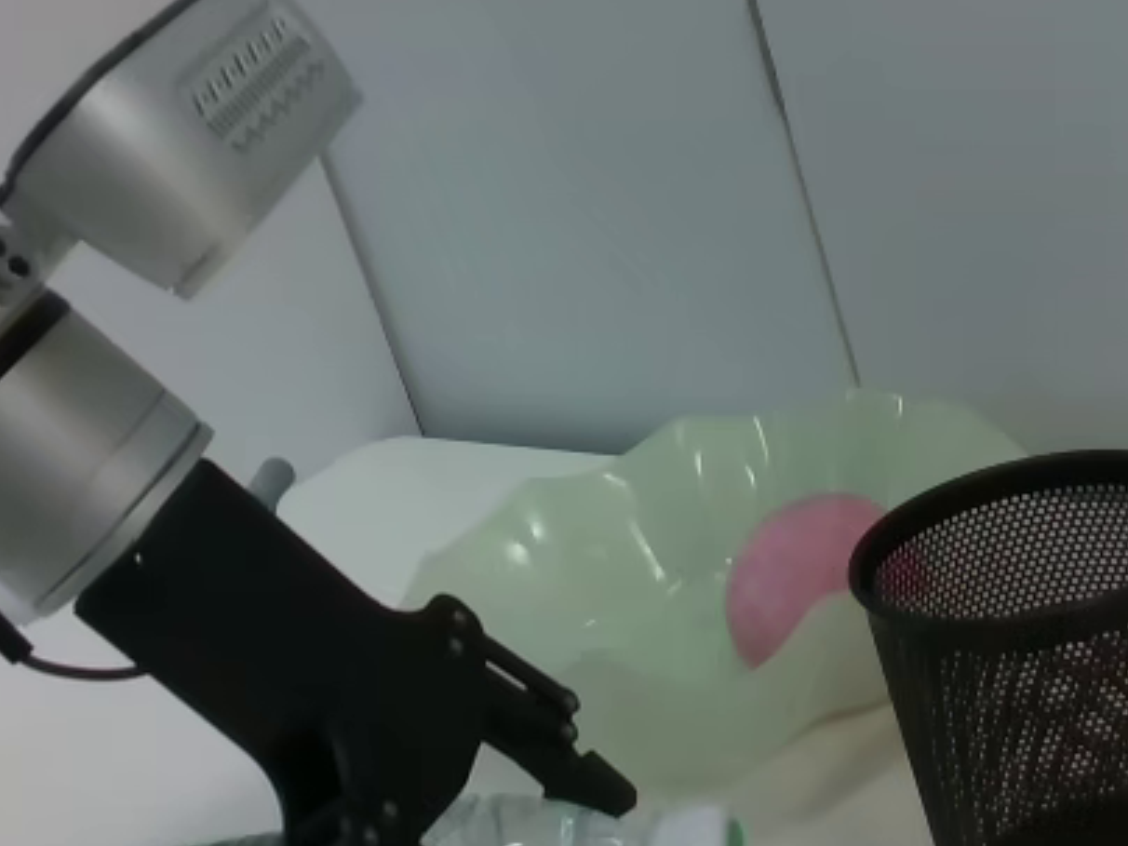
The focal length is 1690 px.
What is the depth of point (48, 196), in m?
0.35
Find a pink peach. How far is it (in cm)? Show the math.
Position in the image: (799, 559)
Endpoints: (730, 624), (867, 498)
Apparent size = √((867 − 730)² + (624 − 498)²) = 186 px
True size ≈ 6.1 cm
Depth = focal length × true size ÷ apparent size = 1690 × 6.1 ÷ 186 = 55.4 cm
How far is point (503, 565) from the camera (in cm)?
63.8
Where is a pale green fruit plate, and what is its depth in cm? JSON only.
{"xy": [612, 559], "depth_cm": 65.1}
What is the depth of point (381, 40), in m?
0.88
